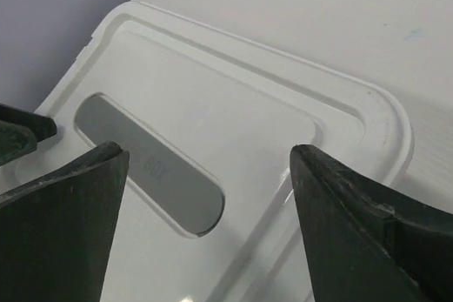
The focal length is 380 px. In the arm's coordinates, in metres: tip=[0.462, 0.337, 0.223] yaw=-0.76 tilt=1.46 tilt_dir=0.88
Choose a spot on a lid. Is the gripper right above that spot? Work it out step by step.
Lid: at (207, 101)
Going straight down, the gripper lands at: (264, 194)
Offset right in the image ≈ -0.036 m
Offset up in the image ≈ 0.068 m
Image right, in the arm's axes = (cos(yaw), sin(yaw)) = (cos(-0.76), sin(-0.76)) = (0.725, -0.689)
Image up, in the arm's axes = (-sin(yaw), cos(yaw)) = (0.689, 0.725)
Move = offset right * image right + offset up * image up = -0.036 * (0.725, -0.689) + 0.068 * (0.689, 0.725) = (0.021, 0.074) m
New position = tip + move = (0.462, 0.337) + (0.021, 0.074) = (0.483, 0.411) m
Length of the move = sqrt(0.021^2 + 0.074^2) = 0.077 m
Lined up (within 0.02 m)? 0.077 >= 0.02, so no
